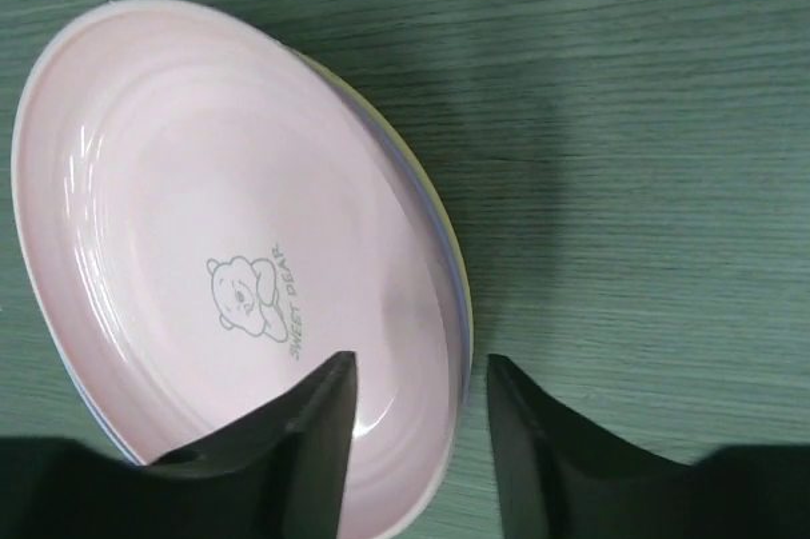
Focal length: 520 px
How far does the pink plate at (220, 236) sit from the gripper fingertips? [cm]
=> 10.3 cm
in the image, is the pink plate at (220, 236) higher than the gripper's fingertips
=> yes
